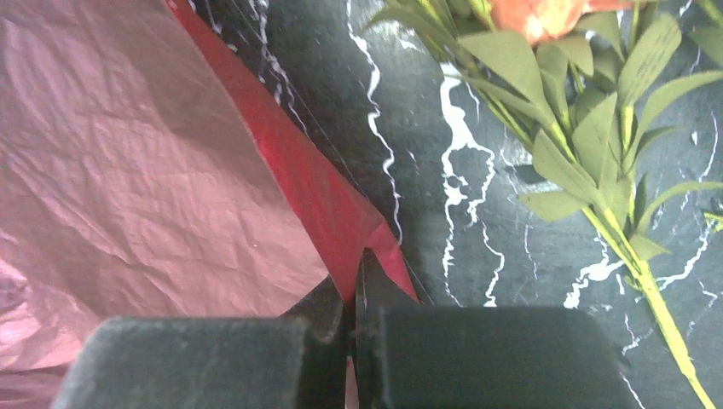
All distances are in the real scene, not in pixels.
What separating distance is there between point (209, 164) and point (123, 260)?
0.11 meters

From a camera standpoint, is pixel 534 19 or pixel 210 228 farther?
pixel 210 228

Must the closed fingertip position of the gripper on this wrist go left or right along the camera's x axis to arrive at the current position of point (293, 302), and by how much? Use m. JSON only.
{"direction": "left", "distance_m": 0.036}

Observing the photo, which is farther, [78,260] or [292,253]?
[78,260]

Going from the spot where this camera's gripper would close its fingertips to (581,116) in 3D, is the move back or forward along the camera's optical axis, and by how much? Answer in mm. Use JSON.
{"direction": "back", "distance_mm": 19}

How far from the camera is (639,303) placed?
0.600 ft

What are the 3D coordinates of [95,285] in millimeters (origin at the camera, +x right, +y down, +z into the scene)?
(-193, 55, 264)

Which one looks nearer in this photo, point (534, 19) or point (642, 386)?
point (534, 19)

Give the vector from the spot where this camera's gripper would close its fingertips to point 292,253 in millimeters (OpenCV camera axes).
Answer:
(-34, 10, 73)

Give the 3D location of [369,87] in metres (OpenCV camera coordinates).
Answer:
(0.004, -0.057, 0.174)

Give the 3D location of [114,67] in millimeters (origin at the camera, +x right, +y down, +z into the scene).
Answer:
(-135, -77, 199)

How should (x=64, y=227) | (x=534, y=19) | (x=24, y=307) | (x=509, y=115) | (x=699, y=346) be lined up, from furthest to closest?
(x=24, y=307), (x=64, y=227), (x=699, y=346), (x=509, y=115), (x=534, y=19)

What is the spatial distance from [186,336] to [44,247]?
304mm

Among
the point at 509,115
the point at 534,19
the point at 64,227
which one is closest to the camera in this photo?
the point at 534,19

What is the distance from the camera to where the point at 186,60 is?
187mm

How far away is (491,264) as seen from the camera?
0.19 meters

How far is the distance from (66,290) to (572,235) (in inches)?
13.23

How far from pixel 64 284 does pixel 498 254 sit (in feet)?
0.98

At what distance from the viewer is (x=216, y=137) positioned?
0.20m

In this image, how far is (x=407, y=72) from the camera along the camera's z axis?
167 millimetres

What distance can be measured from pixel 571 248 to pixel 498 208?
0.04 metres

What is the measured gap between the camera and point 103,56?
0.20 metres

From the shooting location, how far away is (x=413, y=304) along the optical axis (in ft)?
0.28

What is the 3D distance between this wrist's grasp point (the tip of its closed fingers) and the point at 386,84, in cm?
8.1

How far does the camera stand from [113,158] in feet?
0.74

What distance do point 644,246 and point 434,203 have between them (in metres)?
0.09

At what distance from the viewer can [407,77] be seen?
168 millimetres
